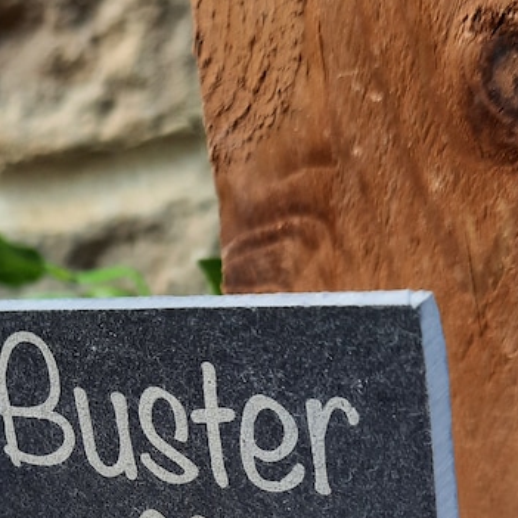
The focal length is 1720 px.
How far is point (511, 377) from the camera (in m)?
0.362
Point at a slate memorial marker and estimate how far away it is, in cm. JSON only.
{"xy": [220, 514], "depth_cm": 33.4}
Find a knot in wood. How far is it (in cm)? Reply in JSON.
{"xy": [511, 78], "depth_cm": 34.1}
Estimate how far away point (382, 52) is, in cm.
34.9
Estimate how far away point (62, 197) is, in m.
0.595
